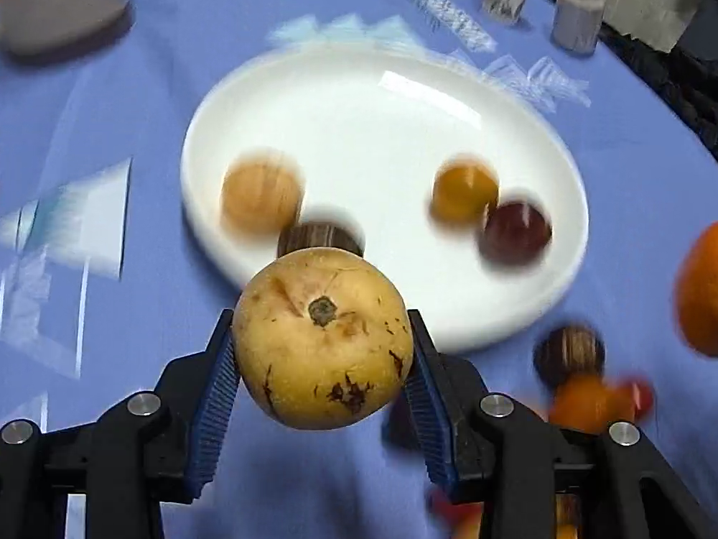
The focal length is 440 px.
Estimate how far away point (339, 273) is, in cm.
10.2
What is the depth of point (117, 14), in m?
0.400
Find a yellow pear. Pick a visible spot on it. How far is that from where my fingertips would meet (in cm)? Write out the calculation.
Where the fingertips would meet: pixel (321, 324), depth ~ 13.1 cm
Yellow pear: pixel (322, 338), depth ~ 9.0 cm
Forward = object depth - fingertip depth = 9.0 - 13.1 = -4.1 cm
Right of the fingertips ~ 0.0 cm
Down from the fingertips ~ -0.8 cm
Distance = sqrt(forward**2 + right**2 + down**2) = sqrt((-4.1)**2 + 0.0**2 + (-0.8)**2) = 4.2 cm
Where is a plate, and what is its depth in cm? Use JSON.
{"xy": [393, 101], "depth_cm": 34.2}
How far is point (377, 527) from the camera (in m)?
0.155
